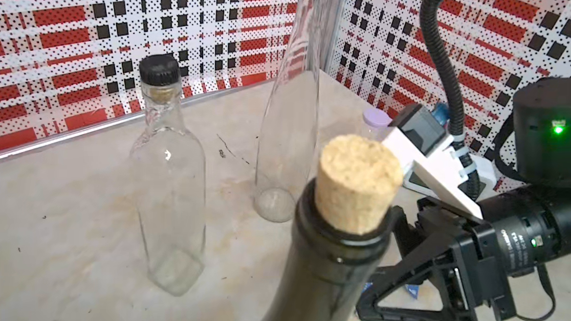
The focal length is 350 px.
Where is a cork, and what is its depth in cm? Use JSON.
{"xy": [349, 184], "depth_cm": 8.9}
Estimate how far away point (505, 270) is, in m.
0.245
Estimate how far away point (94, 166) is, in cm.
53.1
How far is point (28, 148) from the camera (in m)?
0.559
